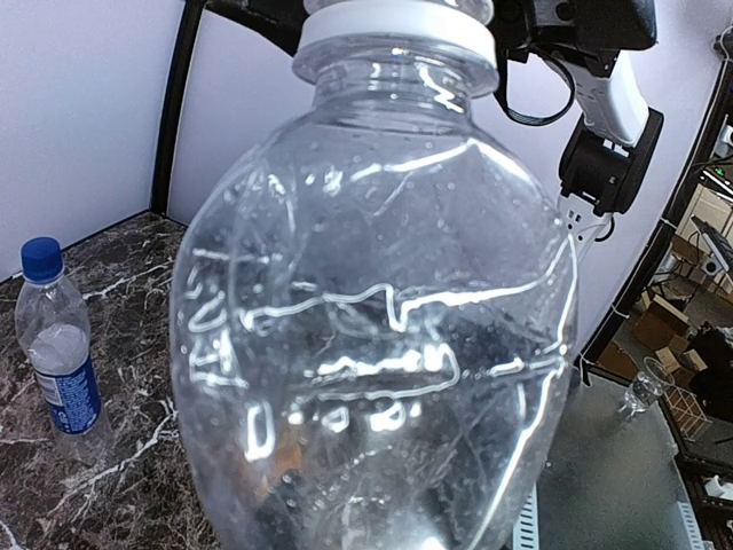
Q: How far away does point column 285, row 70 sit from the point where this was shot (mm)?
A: 661 mm
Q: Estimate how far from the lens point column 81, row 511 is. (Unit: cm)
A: 25.6 cm
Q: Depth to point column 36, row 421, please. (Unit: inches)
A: 12.1 in
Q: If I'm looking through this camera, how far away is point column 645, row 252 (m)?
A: 0.609 m
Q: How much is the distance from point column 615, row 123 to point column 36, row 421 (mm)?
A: 657 mm
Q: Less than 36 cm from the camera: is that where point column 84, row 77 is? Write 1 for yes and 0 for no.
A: 0
